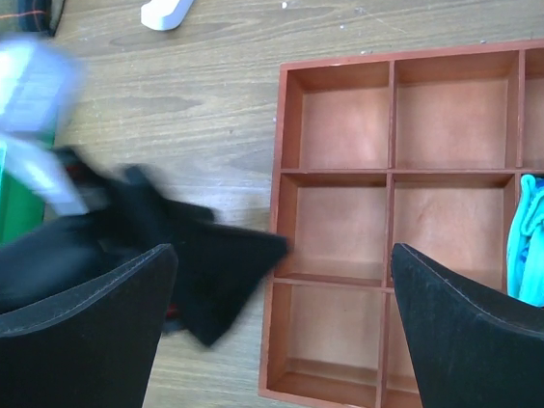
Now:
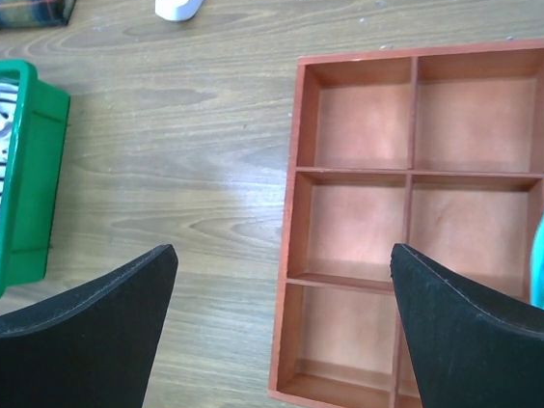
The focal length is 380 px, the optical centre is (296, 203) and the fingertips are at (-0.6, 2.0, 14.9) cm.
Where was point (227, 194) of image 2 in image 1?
[215, 199]
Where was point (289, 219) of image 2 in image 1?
[275, 220]
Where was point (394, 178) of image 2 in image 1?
[375, 178]
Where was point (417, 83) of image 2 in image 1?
[395, 86]
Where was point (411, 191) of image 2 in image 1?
[392, 190]
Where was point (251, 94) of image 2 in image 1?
[236, 100]
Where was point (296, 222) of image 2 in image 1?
[282, 223]
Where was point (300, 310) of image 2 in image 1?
[288, 309]
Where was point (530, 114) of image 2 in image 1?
[504, 113]
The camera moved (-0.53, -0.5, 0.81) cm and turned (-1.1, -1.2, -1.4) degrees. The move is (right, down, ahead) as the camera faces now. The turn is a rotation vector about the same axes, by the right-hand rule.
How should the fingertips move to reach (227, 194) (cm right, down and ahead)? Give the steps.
Match in image 1: (215, 199)
Lens distortion: small
With the camera's turn undone = (215, 199) rotated by (1.1, 1.2, 1.4) degrees = (223, 190)
Parallax in x = 223 - 227 = -4 px, too small to triangulate
Depth by eye ≈ 36.1 cm
Right of the camera = (x - centre x) × depth / focal length = (227 - 296) × 36.1 / 380 = -6.6 cm
Down from the camera = (y - centre y) × depth / focal length = (194 - 203) × 36.1 / 380 = -0.9 cm
From the fingertips = (right, down, depth) - fingertips = (-6.6, -0.9, 36.1) - (-0.6, 2.0, 14.9) = (-6.0, -2.9, 21.2) cm
Would the fingertips close on that exact spot? no
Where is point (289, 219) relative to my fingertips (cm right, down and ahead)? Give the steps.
Match in image 1: (275, 220)
Lens distortion: small
With the camera's turn undone = (275, 220) rotated by (1.1, 1.2, 1.4) degrees = (283, 212)
Parallax in y = 212 - 219 = -7 px, too small to triangulate
Depth by eye ≈ 28.8 cm
Right of the camera = (x - centre x) × depth / focal length = (289 - 296) × 28.8 / 380 = -0.5 cm
Down from the camera = (y - centre y) × depth / focal length = (219 - 203) × 28.8 / 380 = 1.2 cm
From the fingertips = (right, down, depth) - fingertips = (-0.5, 1.2, 28.8) - (-0.6, 2.0, 14.9) = (0.1, -0.8, 13.9) cm
Would the fingertips close on that exact spot? no
